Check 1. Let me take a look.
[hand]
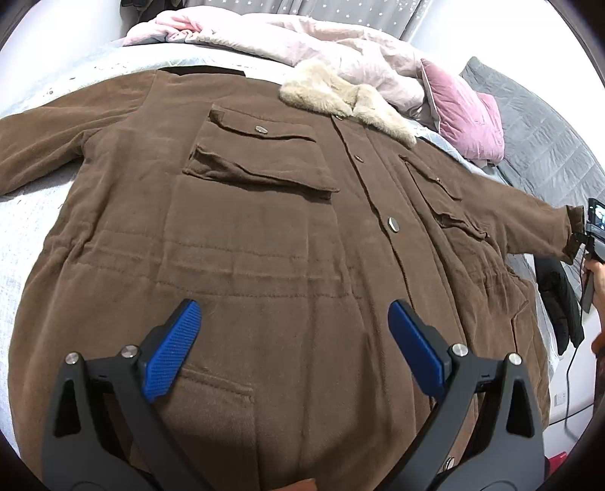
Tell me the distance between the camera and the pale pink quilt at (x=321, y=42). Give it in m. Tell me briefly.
Maybe 0.51m.
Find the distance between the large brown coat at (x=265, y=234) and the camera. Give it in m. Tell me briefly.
Roughly 0.14m.
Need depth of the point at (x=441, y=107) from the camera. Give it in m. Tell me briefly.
Approximately 0.57m.
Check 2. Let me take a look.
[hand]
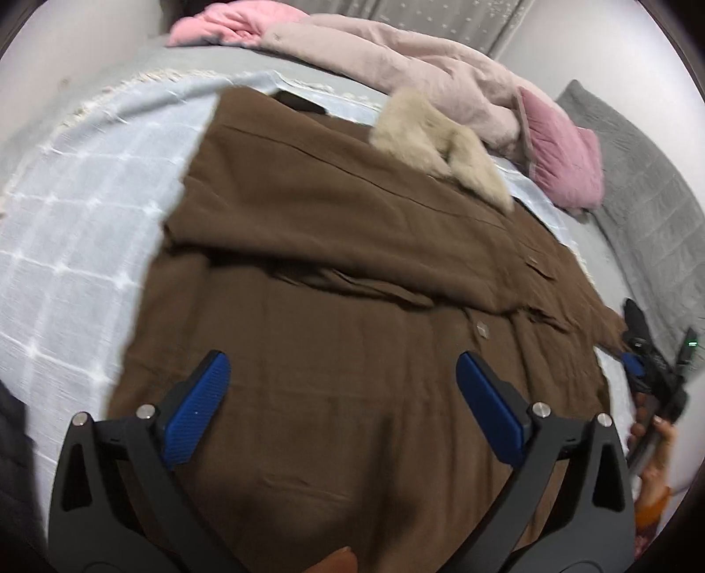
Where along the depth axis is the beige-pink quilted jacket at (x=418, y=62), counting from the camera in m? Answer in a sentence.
It's roughly 0.52m from the lens.
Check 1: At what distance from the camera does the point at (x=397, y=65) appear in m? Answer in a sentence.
I'd estimate 0.57m.
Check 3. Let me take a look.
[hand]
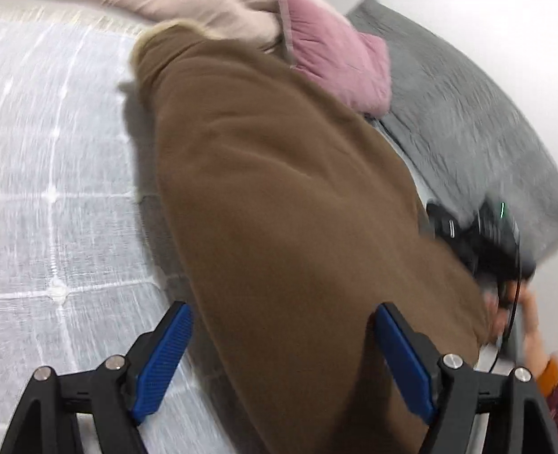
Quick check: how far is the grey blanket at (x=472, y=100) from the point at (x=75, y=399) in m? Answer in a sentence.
They're about 1.53m apart.
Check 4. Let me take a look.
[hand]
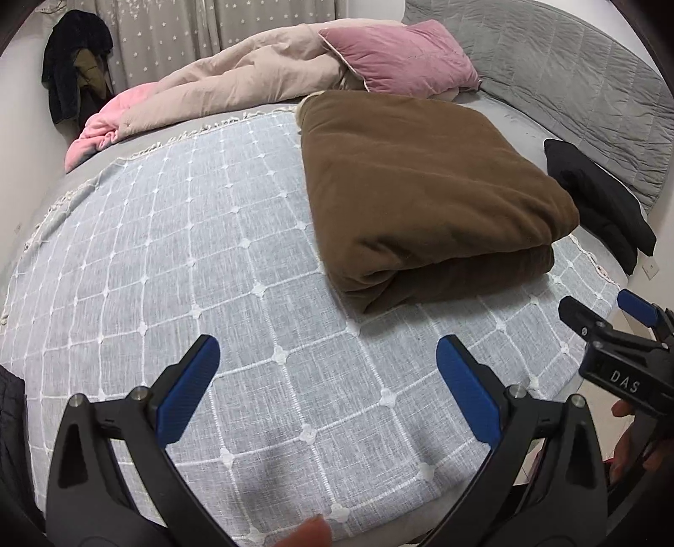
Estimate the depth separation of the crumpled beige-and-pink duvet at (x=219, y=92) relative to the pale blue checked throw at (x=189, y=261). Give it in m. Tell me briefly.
0.33m farther.
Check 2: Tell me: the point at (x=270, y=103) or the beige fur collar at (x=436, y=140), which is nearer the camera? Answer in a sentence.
The point at (x=270, y=103) is closest.
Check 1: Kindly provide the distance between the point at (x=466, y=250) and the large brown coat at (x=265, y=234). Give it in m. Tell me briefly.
Somewhere around 0.19m.
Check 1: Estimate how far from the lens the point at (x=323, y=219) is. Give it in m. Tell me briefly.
Estimated at 0.16m.
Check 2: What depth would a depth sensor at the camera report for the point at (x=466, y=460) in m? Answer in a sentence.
The depth is 0.14m.
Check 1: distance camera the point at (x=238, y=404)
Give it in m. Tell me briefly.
Roughly 0.08m.
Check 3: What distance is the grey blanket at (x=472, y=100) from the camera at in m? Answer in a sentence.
I'd say 0.99m.
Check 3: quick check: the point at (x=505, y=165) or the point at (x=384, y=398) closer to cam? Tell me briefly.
The point at (x=384, y=398), I think.
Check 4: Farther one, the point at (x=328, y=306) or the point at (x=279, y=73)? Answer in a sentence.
The point at (x=279, y=73) is farther.
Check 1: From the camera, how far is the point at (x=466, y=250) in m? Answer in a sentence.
The point at (x=466, y=250) sits about 0.18m away.
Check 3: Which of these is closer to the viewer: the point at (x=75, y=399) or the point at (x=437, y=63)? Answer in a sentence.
The nearer one is the point at (x=75, y=399).
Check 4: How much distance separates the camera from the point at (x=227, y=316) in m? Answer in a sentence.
It's 0.21m away.
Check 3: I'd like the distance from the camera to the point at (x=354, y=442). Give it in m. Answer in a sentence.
It's roughly 0.09m from the lens.
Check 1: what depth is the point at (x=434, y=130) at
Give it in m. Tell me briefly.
Looks like 0.63m.
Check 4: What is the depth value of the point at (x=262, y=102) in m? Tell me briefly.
Depth: 0.61m.
